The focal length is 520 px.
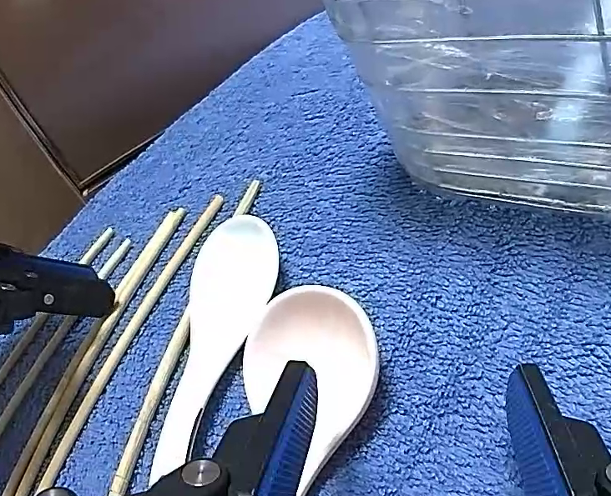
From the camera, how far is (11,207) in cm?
47.9

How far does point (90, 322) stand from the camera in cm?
25.8

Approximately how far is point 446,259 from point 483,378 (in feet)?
0.170

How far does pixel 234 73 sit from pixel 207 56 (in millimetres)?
50

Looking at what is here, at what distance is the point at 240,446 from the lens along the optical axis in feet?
0.297

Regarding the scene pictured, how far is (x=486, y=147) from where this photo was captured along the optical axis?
0.534ft

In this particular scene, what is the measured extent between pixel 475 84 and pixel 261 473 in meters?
0.123

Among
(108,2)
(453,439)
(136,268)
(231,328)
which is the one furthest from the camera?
(108,2)

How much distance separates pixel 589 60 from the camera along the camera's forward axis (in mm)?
114

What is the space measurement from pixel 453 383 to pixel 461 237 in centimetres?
6.1

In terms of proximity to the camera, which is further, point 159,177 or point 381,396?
point 159,177

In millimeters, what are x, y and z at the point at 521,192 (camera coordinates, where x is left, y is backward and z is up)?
(-75, -168, 20)

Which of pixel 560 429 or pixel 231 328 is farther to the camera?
pixel 231 328

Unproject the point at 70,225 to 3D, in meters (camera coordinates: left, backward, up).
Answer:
(0.174, -0.351, 0.016)

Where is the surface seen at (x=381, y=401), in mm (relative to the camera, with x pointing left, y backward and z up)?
(-22, -155, -48)

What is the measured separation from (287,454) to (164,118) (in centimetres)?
42.2

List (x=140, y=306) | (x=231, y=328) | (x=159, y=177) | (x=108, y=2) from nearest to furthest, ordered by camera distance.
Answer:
(x=231, y=328) < (x=140, y=306) < (x=159, y=177) < (x=108, y=2)

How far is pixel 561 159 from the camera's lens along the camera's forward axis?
14.6 cm

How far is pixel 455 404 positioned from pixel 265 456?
0.247 feet

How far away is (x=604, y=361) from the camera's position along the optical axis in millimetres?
127

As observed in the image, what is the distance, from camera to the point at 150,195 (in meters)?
0.319

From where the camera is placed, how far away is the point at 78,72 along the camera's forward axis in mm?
414

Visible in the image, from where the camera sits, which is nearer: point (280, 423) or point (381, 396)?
point (280, 423)
